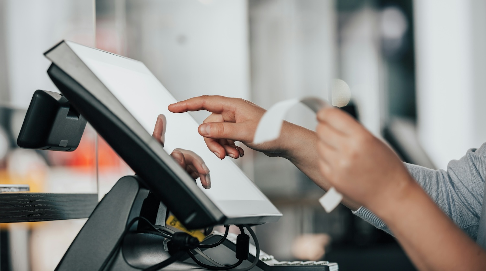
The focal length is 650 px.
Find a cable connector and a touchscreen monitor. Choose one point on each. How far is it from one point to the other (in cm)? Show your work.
Cable connector: at (182, 242), depth ~ 73.6 cm
Touchscreen monitor: at (136, 122), depth ~ 70.3 cm
Gap across the image ~ 14.2 cm
Depth gap = 73.6 - 70.3 = 3.3 cm
Straight-line distance = sqrt(gap across the image**2 + depth gap**2) = sqrt(14.2**2 + 3.3**2) = 14.6 cm
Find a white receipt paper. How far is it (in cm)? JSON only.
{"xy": [275, 127], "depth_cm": 66.0}
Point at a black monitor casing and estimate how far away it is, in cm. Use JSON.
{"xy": [139, 145], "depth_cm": 69.9}
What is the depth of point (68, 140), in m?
0.86
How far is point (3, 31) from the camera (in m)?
1.03
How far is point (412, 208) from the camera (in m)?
0.65
